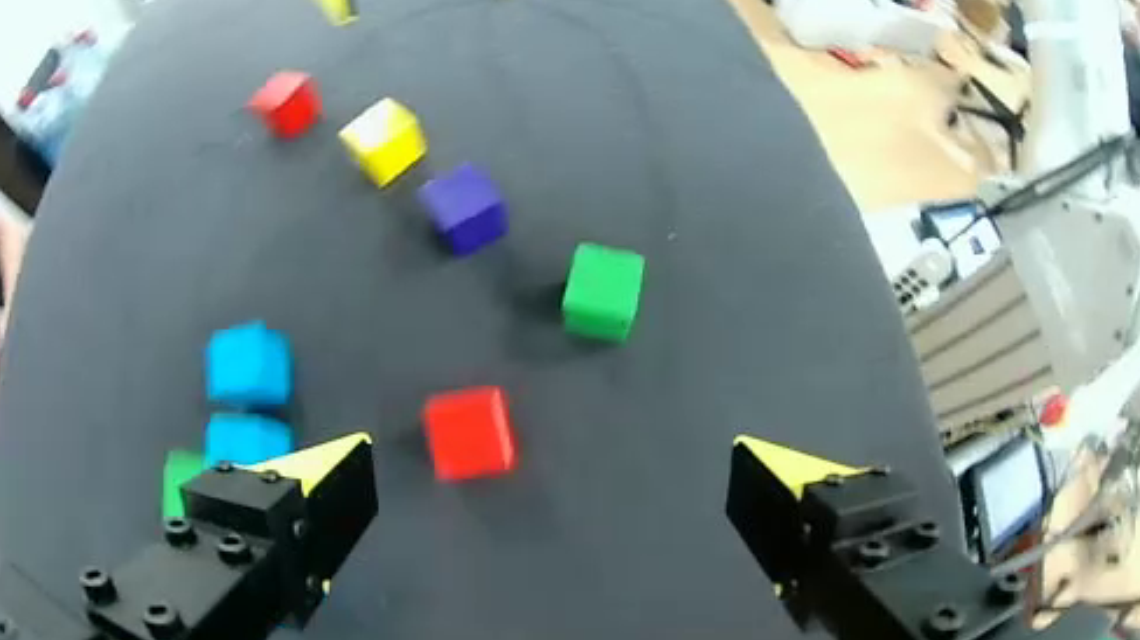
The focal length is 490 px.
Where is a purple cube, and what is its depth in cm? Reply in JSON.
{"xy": [463, 202], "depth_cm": 22.8}
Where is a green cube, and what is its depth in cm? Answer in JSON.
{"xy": [603, 288], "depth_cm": 20.6}
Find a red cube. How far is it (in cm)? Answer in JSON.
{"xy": [468, 428], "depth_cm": 18.1}
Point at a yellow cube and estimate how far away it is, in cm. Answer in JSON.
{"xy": [384, 138], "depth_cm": 24.9}
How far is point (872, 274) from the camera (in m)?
0.24
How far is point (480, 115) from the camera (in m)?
0.29
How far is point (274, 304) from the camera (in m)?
0.24
